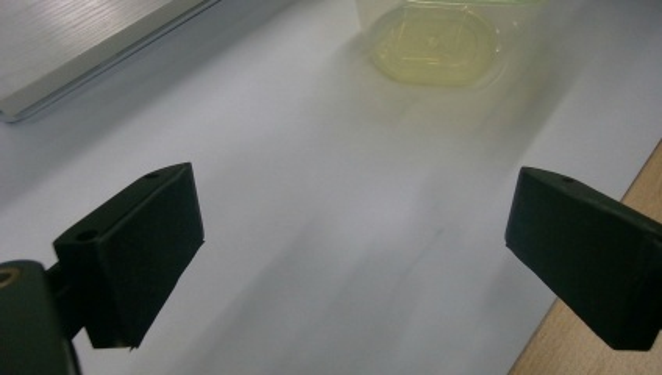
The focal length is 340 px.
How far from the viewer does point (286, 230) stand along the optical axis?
0.456 feet

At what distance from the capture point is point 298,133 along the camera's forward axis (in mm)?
163

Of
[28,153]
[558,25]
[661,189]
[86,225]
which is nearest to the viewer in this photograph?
[86,225]

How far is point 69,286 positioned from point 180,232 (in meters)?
0.027

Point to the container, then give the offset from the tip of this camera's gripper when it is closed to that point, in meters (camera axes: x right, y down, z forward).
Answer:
(433, 47), offset (0.047, -0.080, 0.076)

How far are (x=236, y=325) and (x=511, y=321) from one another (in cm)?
9.8

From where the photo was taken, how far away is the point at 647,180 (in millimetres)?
143

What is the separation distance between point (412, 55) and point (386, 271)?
12.1 cm

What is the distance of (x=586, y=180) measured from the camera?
14.4 centimetres

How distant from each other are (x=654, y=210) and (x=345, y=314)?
132 millimetres

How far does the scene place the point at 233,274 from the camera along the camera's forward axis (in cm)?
13.1

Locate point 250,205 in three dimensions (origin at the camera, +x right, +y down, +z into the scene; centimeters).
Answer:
(-3.5, 0.8, 14.5)

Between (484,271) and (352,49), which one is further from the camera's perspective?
(352,49)

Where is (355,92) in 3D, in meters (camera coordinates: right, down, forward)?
(0.012, -0.049, 0.174)

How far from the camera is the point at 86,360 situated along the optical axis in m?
0.114

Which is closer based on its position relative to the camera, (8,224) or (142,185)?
(142,185)

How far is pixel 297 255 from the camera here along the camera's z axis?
0.134 metres

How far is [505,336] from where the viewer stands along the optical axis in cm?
11.6
